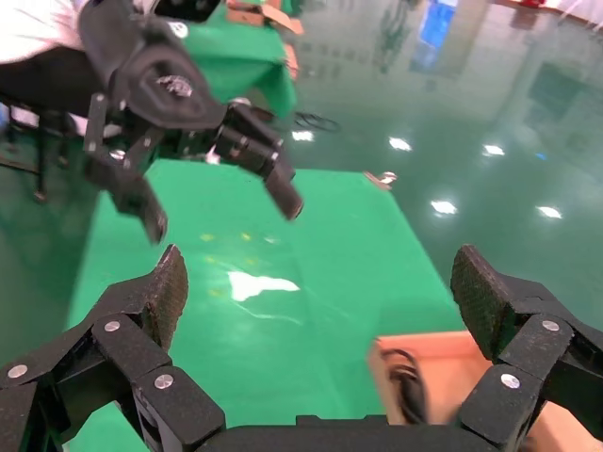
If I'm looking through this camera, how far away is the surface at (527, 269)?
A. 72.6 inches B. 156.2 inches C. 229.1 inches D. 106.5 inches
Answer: A
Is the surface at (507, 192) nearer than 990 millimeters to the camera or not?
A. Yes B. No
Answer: B
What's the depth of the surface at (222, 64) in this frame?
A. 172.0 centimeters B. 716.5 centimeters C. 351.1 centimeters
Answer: A
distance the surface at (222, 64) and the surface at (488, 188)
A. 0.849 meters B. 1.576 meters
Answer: B
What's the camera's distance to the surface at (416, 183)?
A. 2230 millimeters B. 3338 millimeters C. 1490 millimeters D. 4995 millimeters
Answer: A
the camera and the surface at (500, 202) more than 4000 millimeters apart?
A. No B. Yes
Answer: A
